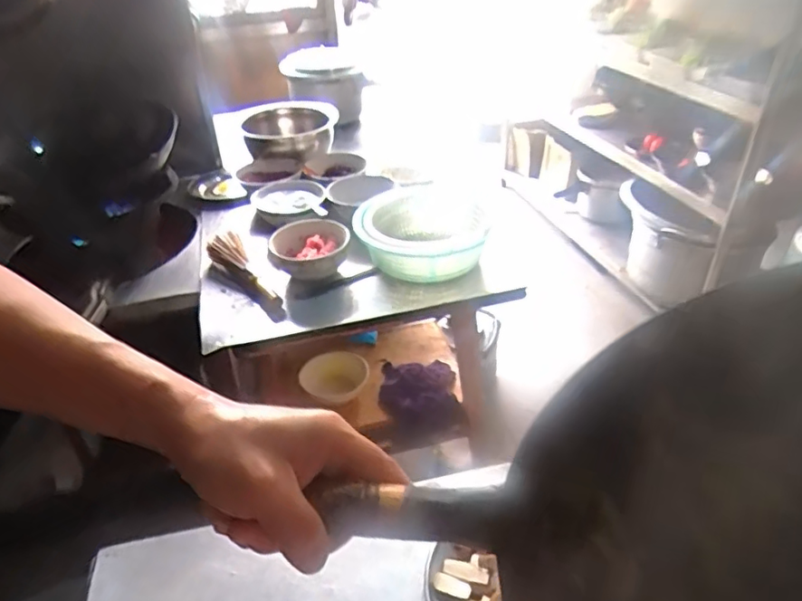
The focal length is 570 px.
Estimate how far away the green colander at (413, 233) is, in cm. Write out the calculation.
Opposite edges: (351, 224), (491, 224)
True size: about 28.0 cm
Apparent size = 491 - 351 = 140 px
Depth = focal length * true size / apparent size = 570 * 28.0 / 140 = 114.0 cm
